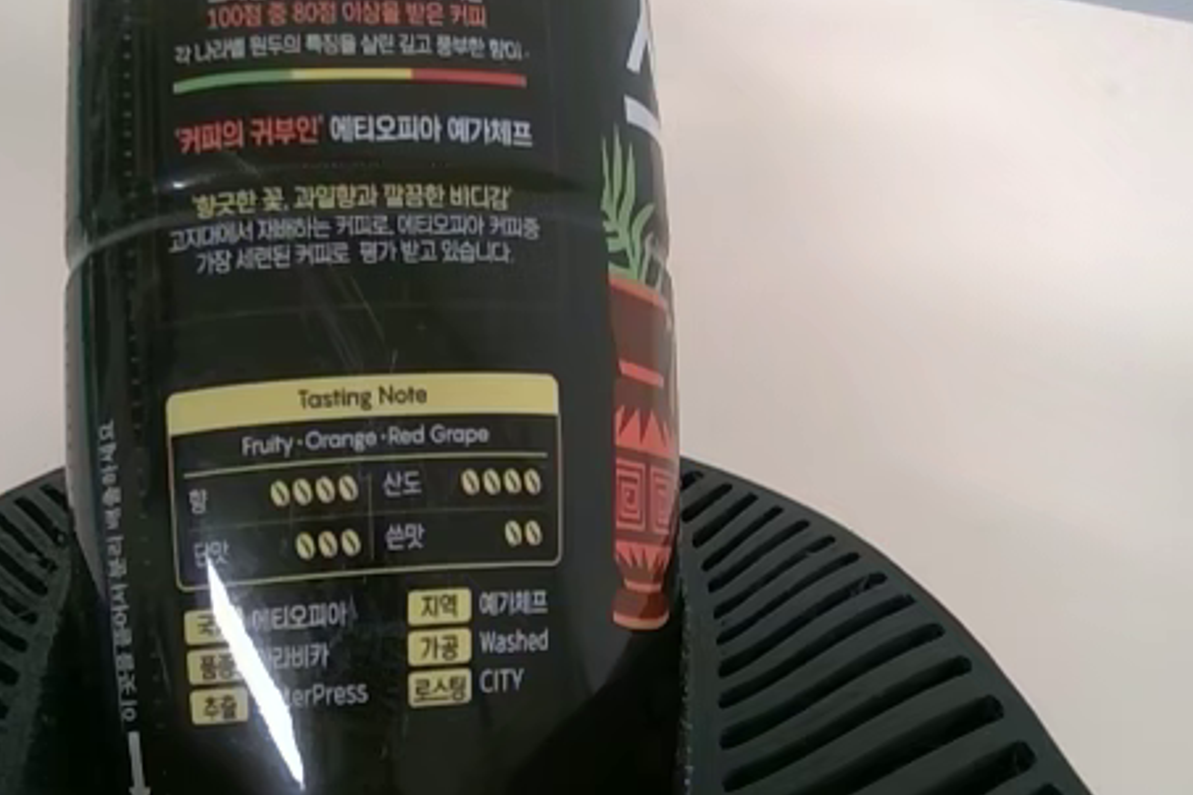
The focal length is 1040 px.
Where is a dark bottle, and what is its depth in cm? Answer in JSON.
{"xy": [372, 317], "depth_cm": 8.7}
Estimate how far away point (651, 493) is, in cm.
9.6
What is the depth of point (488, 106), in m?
0.090
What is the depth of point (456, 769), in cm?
8.6
